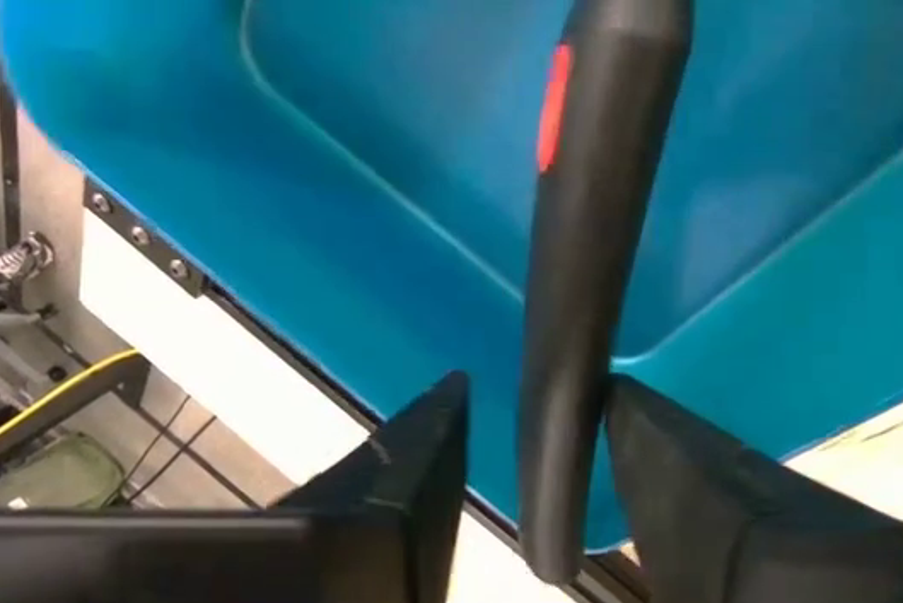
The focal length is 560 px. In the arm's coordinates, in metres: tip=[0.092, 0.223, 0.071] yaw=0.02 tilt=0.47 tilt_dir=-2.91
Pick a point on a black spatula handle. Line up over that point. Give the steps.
Black spatula handle: pixel (579, 308)
Spot straight below the gripper: (539, 408)
Offset right in the image ≈ 0.007 m
Offset up in the image ≈ 0.025 m
Image right, in the arm's axes = (cos(yaw), sin(yaw)) = (cos(0.02), sin(0.02)) = (1.000, 0.020)
Image up, in the arm's axes = (-sin(yaw), cos(yaw)) = (-0.020, 1.000)
Move = offset right × image right + offset up × image up = 0.007 × (1.000, 0.020) + 0.025 × (-0.020, 1.000) = (0.007, 0.025) m
Target = tip + move = (0.092, 0.223) + (0.007, 0.025) = (0.099, 0.248) m
Length of the move = √(0.007² + 0.025²) = 0.026 m
Already lined up (within 0.02 m)? 0.026 ≥ 0.02, so no
